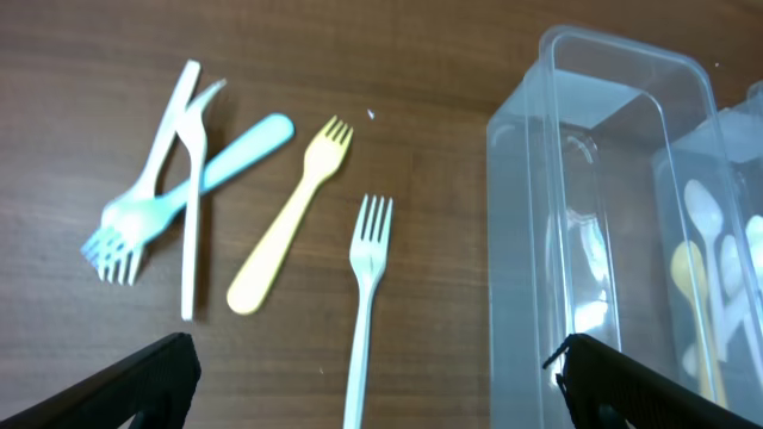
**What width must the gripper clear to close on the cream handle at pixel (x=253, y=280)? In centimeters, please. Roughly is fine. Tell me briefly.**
The cream handle at pixel (x=253, y=280) is roughly 2 cm across.

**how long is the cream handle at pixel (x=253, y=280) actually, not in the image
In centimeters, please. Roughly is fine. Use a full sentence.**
The true length of the cream handle at pixel (x=253, y=280), not its pixel size, is 10 cm.

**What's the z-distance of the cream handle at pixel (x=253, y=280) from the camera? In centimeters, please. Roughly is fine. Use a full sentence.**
By my estimate, the cream handle at pixel (x=253, y=280) is 26 cm from the camera.

